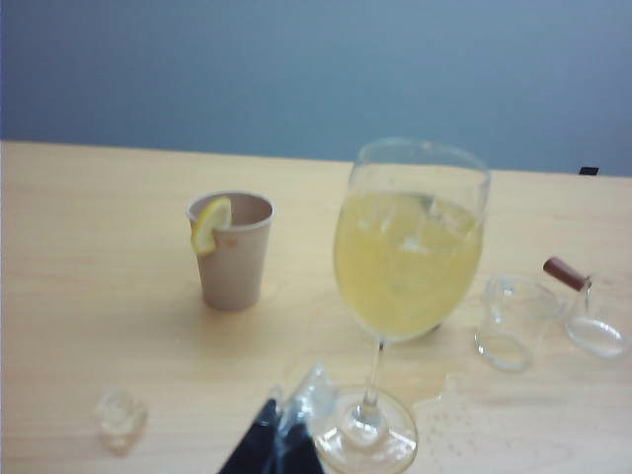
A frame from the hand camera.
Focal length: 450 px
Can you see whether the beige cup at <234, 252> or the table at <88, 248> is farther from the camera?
The table
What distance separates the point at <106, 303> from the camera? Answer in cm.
40.6 centimeters
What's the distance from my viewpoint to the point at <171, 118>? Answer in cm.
175.4 centimeters
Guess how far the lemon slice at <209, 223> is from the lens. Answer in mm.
348 millimeters
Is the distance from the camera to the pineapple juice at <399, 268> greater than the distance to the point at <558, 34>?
Nope
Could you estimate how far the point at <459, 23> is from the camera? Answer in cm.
174.7 centimeters
